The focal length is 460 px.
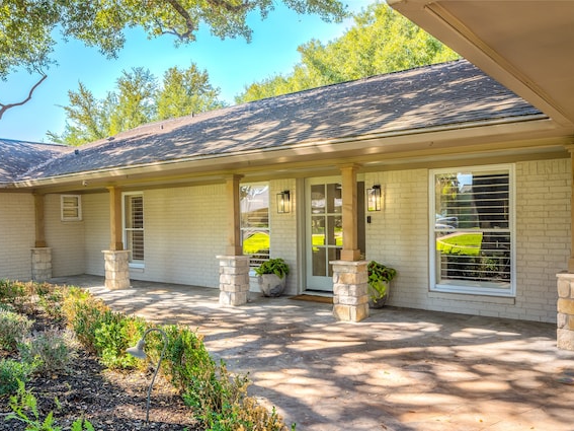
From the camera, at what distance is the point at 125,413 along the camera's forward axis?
371cm

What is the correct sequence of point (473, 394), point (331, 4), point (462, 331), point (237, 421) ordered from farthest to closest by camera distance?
1. point (331, 4)
2. point (462, 331)
3. point (473, 394)
4. point (237, 421)

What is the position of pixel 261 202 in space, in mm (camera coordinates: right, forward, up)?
(-567, 10255, 295)

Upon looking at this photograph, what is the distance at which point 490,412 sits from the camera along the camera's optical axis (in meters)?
3.74

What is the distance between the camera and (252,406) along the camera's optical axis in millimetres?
3069

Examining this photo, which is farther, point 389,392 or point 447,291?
point 447,291

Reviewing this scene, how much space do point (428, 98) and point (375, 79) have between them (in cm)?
339

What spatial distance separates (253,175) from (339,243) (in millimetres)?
2462

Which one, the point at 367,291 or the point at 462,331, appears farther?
the point at 367,291

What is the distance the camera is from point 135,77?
3029cm

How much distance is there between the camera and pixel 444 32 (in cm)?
214

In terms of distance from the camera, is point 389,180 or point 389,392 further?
point 389,180

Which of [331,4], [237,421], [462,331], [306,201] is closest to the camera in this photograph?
[237,421]

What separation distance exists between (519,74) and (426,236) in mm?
5207

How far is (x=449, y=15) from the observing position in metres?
1.97

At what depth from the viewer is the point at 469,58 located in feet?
8.34

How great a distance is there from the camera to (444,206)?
7.70 metres

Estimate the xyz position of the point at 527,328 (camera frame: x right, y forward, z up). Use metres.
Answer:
(3.43, 6.41, -1.60)

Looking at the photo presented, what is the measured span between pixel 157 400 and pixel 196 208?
24.6 feet

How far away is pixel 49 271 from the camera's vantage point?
1282cm

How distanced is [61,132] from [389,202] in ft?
102

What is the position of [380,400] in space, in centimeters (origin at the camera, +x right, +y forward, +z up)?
(83, 406, -165)

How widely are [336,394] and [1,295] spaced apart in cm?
733
